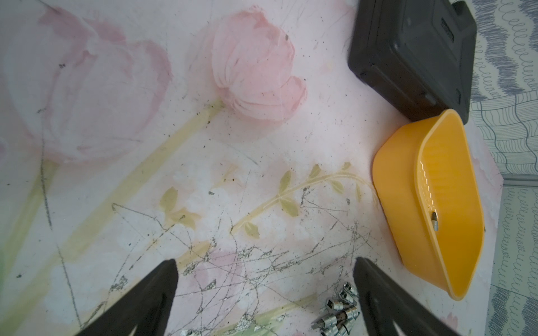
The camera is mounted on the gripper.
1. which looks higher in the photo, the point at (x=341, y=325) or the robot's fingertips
The robot's fingertips
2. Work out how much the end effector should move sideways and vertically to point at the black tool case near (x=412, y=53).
Right by 0.170 m and up by 0.097 m
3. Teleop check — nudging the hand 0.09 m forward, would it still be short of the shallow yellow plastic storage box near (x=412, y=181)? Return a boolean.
True
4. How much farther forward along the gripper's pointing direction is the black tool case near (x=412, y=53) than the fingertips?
Approximately 0.188 m
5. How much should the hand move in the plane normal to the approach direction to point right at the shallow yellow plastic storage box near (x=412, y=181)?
Right by 0.173 m and down by 0.030 m
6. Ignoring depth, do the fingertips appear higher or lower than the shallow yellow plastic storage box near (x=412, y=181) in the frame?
Lower
